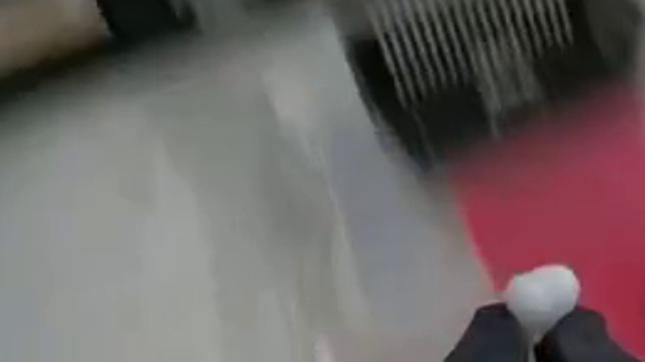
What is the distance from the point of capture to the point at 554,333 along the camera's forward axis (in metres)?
0.092

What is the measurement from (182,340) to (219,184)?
0.112 metres

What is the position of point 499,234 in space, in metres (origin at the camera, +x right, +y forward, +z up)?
(0.075, 0.332, -0.022)

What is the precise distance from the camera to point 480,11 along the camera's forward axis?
472mm

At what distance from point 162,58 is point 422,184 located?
0.273 m

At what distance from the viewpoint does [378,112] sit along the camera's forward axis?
41.4 centimetres

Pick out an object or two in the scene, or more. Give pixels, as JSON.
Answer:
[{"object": "tiny white trinket", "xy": [542, 293]}]

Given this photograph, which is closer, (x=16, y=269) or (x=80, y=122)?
(x=16, y=269)

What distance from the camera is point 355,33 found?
1.541 feet

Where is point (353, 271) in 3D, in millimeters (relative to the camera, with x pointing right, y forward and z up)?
(17, 404, -45)

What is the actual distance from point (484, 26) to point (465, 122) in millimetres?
100

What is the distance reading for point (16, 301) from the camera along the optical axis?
0.478 meters

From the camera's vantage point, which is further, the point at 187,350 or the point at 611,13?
the point at 611,13

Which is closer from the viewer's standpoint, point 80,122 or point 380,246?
point 380,246

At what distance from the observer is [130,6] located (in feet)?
1.977

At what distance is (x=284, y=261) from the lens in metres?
0.425

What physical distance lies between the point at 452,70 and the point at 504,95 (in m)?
0.096

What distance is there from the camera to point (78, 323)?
44.6 cm
